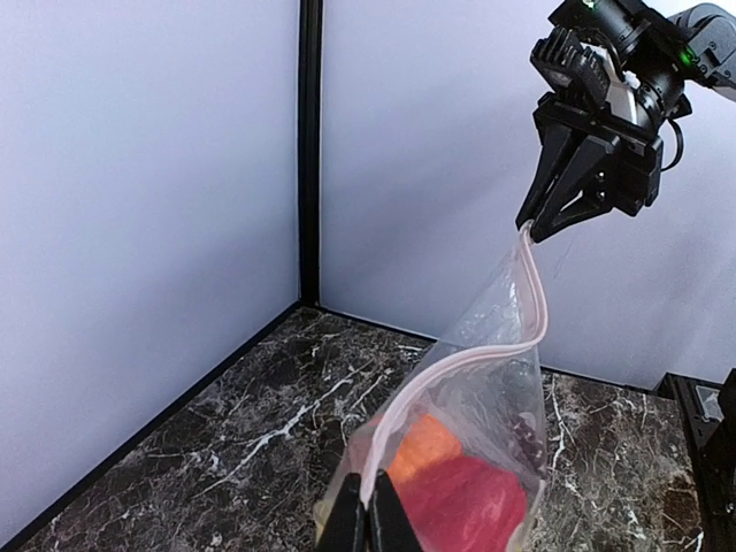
(1) Is the distance from the camera to the spot at (x=531, y=506) greater than the distance to the spot at (x=21, y=270)? Write 1 for yes and 0 for no.
Solution: 1
(2) Which of the spot at (x=499, y=36) and the spot at (x=147, y=139) is the camera farther from?
Solution: The spot at (x=499, y=36).
(3) depth from camera for the spot at (x=78, y=457)
Solution: 36.1 centimetres.
(4) In the actual world, the spot at (x=147, y=139) is how far from the spot at (x=604, y=63)?
Solution: 44.8 centimetres.
(5) What's nearer the camera in this picture, the spot at (x=100, y=209) or the spot at (x=604, y=63)?
Solution: The spot at (x=604, y=63).
(6) Report the point-to-point distance between the spot at (x=100, y=209) and the spot at (x=21, y=270).
Solution: 11.1 centimetres.
(7) Between the spot at (x=499, y=36) and the spot at (x=531, y=506), what's the distance?
Solution: 62.4 centimetres.
